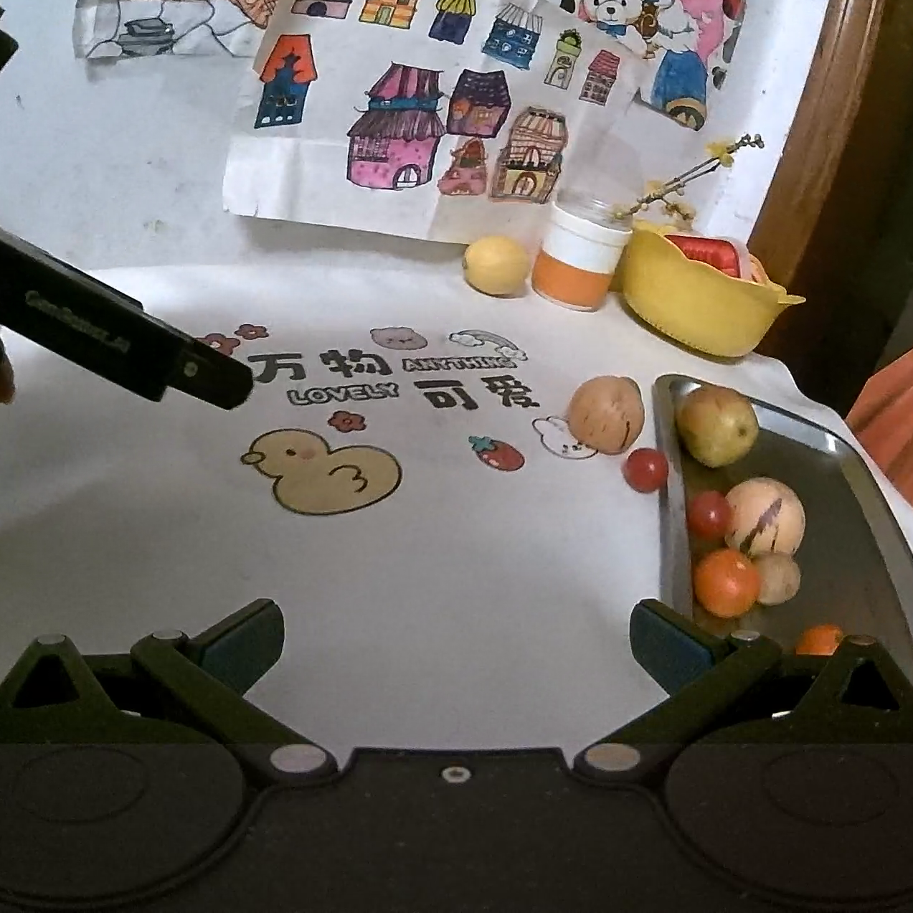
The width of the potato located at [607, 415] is 0.04 metres.
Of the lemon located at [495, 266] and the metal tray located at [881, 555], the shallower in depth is the metal tray.
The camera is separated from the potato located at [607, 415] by 0.29 metres.
